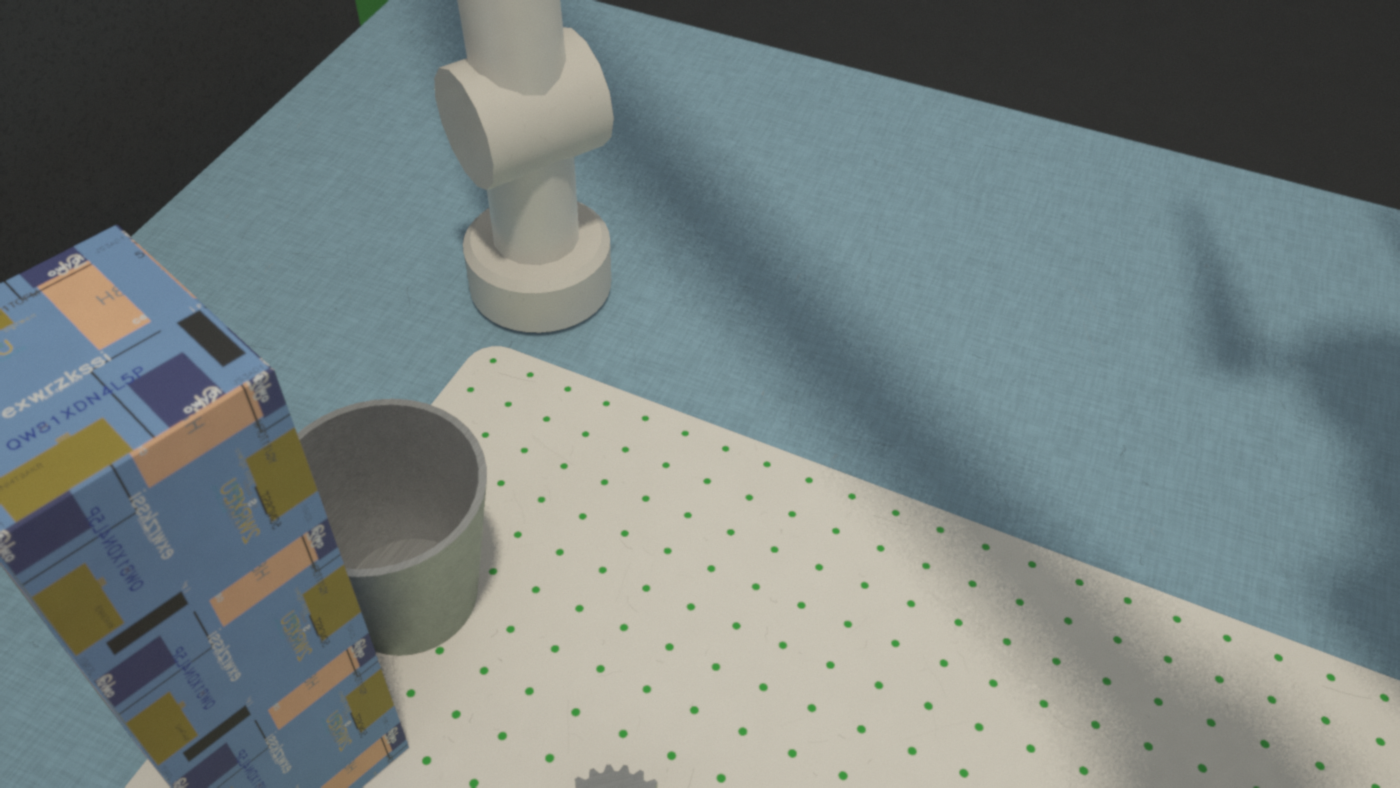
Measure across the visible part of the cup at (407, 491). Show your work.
Actual span ≈ 9.7 cm
Edges: (375, 400), (457, 631)
Span in pixels = sqrt((457 - 375)^2 + (631 - 400)^2) = 245 px
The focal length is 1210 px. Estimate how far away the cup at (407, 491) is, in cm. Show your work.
Depth = focal length * actual span / span in pixels = 1210 * 9.7 / 245 = 47.9 cm
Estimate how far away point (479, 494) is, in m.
0.44
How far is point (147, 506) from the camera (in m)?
0.28
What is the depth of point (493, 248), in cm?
58.8
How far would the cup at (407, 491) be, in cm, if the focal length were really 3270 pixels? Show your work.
Depth = focal length * actual span / span in pixels = 3270 * 9.7 / 245 = 129.5 cm
